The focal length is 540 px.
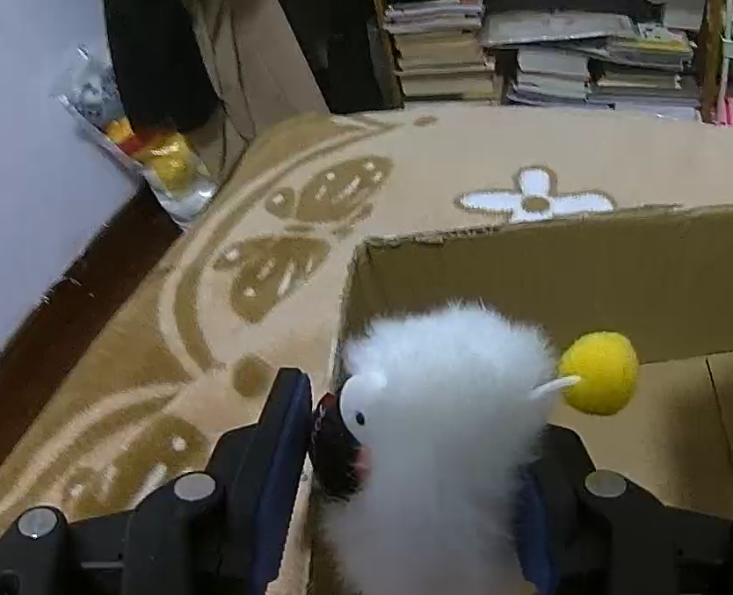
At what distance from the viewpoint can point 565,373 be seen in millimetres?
92

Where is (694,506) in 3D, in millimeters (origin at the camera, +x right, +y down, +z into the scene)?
(149, 102, 205)

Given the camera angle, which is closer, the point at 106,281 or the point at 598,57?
the point at 598,57

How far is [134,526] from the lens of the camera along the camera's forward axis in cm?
6.7

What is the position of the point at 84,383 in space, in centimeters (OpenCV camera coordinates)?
(-21.1, 6.8, 36.5)

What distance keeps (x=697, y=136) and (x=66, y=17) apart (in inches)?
45.08

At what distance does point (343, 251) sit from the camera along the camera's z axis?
376 mm

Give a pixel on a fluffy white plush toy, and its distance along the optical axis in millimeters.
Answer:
(442,445), 81 millimeters

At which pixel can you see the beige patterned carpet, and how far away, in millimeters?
[495, 172], 411 millimeters

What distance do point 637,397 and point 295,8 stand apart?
999mm

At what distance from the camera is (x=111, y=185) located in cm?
114.2

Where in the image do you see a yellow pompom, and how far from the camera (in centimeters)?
(600,374), 8.9 centimeters

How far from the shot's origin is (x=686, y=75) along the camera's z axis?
0.909 metres

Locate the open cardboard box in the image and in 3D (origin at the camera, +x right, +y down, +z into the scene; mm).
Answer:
[671, 286], at (133, -2, 211)

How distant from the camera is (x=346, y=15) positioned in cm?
103.4

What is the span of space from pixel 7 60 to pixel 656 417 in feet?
3.783

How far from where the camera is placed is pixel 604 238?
0.636 feet

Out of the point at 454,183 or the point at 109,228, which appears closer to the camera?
the point at 454,183

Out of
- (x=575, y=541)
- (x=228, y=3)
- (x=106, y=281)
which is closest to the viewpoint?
(x=575, y=541)

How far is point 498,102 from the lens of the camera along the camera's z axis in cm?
104.4

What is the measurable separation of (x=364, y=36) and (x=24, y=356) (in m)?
0.993
